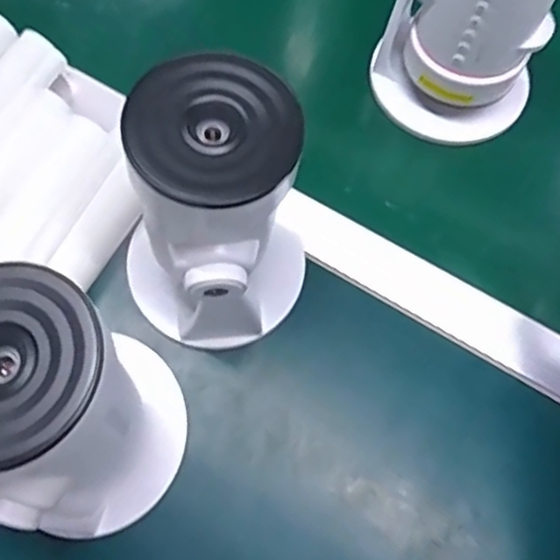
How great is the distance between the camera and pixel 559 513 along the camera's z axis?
43.6cm

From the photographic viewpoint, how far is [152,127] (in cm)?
30.4

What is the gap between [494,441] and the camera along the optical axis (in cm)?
44.2

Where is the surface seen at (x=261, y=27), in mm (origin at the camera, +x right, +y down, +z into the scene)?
(-32, -423, 1079)

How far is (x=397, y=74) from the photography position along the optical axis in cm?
52.0

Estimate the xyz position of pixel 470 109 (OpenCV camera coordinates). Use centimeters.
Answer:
(14.4, -13.2, 51.1)

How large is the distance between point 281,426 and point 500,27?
11.55 inches

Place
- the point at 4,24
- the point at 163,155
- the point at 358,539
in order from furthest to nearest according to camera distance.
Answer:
the point at 4,24 > the point at 358,539 > the point at 163,155

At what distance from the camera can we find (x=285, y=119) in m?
0.308

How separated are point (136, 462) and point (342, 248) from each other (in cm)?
31.3

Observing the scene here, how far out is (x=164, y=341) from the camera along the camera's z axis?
45.2cm

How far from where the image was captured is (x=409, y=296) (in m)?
0.645

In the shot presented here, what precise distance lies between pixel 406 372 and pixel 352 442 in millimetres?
57

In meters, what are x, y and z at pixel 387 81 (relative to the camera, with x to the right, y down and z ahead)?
(0.085, -0.159, 0.525)

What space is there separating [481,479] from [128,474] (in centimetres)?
21.8

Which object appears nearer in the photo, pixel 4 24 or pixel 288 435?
pixel 288 435

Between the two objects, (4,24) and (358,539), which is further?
(4,24)

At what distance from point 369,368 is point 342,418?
0.124 ft

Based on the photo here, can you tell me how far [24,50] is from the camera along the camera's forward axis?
0.487 m

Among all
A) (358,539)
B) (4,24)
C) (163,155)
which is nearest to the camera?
(163,155)

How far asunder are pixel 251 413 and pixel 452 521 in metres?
0.136

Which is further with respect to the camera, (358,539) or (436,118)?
(436,118)

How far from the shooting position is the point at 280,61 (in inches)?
42.52
